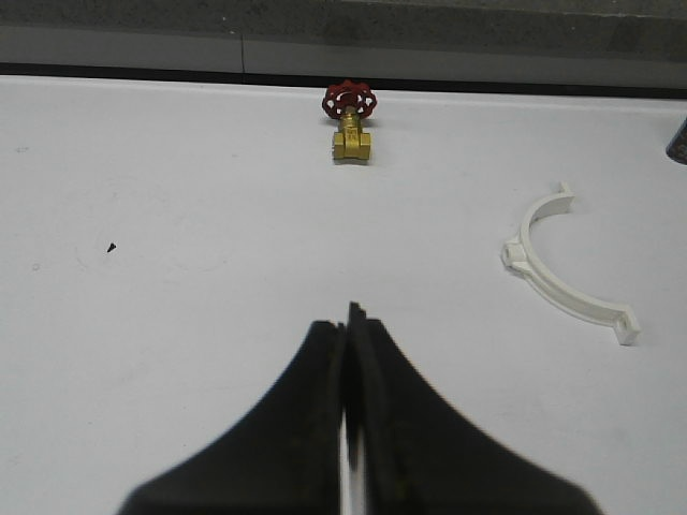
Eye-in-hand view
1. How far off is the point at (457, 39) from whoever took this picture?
From the lens, the point at (457, 39) is about 536 millimeters away.
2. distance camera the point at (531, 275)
The scene depth at the point at (531, 275) is 398 millimeters.
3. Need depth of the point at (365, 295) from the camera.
The z-distance from the camera to the point at (365, 295) is 387 millimeters.
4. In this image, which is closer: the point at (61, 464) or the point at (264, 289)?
Of the point at (61, 464) and the point at (264, 289), the one in front from the camera's view is the point at (61, 464).
